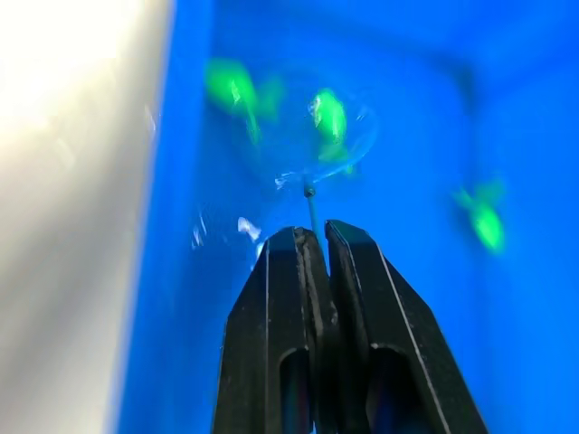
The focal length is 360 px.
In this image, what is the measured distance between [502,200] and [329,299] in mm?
151

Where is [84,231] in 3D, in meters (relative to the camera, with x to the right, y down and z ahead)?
(-0.080, 0.006, 0.137)

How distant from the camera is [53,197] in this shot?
13.5cm

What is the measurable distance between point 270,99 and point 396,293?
0.414 feet

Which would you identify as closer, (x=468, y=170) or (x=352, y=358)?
(x=352, y=358)

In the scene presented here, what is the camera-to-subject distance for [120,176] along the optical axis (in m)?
0.145

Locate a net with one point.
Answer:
[311, 202]

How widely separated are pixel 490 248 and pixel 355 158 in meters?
0.086

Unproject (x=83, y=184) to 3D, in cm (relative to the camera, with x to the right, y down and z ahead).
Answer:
(-8.2, -1.2, 14.0)

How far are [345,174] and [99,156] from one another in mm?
105

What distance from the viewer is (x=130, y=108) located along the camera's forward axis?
0.149 m

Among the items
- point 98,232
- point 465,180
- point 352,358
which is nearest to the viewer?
point 352,358

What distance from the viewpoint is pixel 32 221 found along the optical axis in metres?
0.131

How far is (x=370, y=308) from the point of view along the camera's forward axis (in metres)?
0.060

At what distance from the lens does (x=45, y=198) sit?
0.134 meters

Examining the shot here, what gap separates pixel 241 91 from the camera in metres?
0.156

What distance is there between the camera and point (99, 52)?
0.149 m

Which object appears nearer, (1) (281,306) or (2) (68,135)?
(1) (281,306)
